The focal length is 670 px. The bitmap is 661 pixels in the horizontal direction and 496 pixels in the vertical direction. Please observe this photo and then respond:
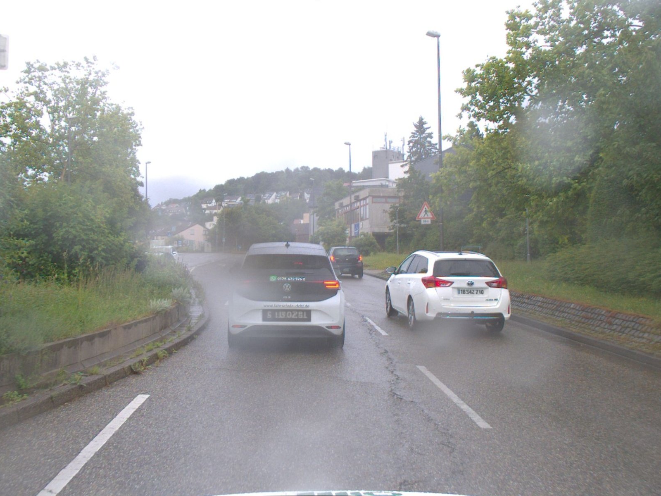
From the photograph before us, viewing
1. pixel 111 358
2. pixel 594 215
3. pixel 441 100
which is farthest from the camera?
pixel 441 100

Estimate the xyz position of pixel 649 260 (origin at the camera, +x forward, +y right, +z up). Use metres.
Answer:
(13.32, 6.30, -0.23)

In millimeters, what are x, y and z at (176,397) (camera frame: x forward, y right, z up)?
(6791, -1573, -1452)

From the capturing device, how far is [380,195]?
7743cm

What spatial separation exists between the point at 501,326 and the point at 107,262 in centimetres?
719

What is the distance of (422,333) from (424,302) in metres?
0.57

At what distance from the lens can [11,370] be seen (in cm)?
615

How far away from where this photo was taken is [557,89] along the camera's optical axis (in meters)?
21.5

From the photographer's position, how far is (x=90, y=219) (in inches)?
494

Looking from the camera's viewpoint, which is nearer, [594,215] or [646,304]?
[646,304]

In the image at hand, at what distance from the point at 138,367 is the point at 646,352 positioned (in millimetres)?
6987

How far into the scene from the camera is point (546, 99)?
23.0 meters

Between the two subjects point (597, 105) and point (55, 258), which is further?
point (597, 105)

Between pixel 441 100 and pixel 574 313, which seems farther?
pixel 441 100

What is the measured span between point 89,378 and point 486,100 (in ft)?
62.9

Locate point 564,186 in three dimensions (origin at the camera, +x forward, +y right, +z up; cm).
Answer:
(2064, 717, 181)

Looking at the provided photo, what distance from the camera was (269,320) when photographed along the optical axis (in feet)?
30.0

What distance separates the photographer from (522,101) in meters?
22.9

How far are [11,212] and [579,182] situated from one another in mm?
20210

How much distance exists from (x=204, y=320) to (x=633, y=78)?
31.5ft

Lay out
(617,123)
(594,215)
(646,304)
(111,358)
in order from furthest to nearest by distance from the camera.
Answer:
(594,215) → (617,123) → (646,304) → (111,358)

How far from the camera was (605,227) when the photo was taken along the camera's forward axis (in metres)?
17.3

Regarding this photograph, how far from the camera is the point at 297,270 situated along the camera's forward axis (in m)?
9.26
